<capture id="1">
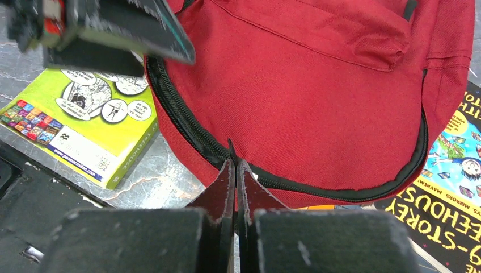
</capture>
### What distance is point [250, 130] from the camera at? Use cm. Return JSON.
{"value_cm": 22.6}

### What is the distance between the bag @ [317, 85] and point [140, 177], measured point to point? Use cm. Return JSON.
{"value_cm": 21.2}

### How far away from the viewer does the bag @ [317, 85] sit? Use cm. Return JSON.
{"value_cm": 25.3}

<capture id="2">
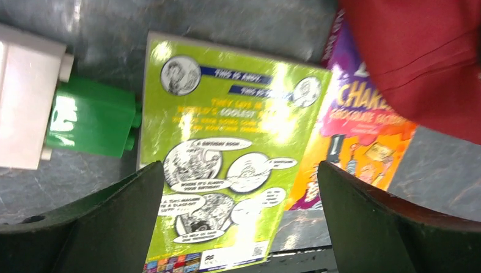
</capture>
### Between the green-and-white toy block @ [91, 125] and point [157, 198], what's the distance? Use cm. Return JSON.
{"value_cm": 5.4}

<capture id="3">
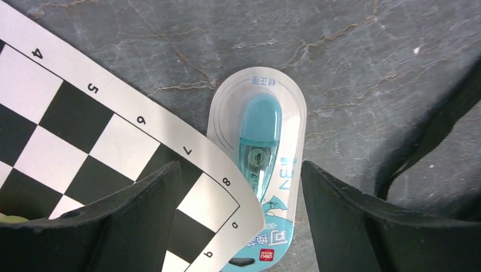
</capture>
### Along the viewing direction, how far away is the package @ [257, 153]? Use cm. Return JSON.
{"value_cm": 16.5}

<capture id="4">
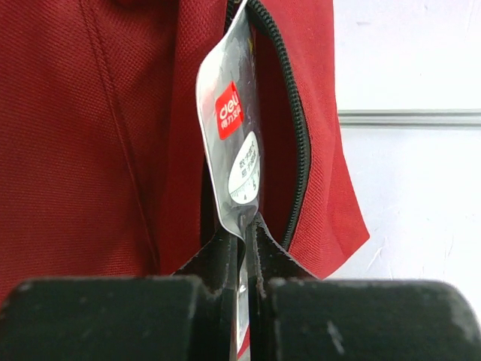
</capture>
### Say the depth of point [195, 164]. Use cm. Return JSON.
{"value_cm": 12.7}

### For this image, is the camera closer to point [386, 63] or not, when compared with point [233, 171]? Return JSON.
{"value": false}

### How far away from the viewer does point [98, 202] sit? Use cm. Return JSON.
{"value_cm": 13.6}

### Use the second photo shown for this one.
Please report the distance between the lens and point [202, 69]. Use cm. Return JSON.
{"value_cm": 15.4}

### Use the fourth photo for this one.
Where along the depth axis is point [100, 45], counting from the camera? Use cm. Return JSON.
{"value_cm": 12.0}

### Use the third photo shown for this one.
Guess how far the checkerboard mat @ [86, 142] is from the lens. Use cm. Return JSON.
{"value_cm": 17.0}

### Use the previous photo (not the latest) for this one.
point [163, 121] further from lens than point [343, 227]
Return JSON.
{"value": true}

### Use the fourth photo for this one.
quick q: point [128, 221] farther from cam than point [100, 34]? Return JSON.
{"value": true}

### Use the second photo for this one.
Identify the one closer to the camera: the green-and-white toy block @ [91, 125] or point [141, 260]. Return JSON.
{"value": "point [141, 260]"}

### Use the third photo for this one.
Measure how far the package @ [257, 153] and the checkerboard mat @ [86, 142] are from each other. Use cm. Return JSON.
{"value_cm": 12.0}

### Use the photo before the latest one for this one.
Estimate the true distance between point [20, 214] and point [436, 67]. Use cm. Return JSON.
{"value_cm": 32.7}

